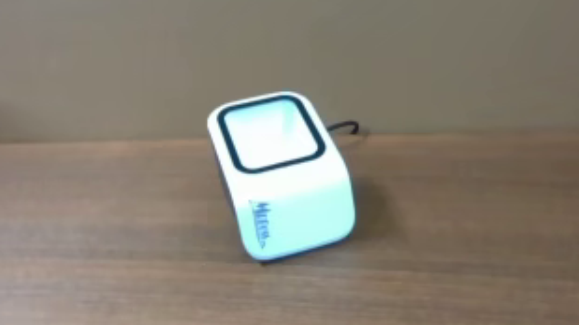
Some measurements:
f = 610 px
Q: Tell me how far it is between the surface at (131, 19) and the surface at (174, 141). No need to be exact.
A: Around 0.14 m.
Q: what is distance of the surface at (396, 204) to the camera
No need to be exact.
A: Around 0.50 m.
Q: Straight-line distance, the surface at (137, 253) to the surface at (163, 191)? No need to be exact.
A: Around 0.10 m.
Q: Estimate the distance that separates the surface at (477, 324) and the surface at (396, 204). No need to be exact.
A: Around 0.15 m.
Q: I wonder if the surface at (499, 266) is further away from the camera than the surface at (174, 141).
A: No.
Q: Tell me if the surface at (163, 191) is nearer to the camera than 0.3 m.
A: No.
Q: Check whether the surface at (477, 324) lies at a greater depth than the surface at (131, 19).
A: No.
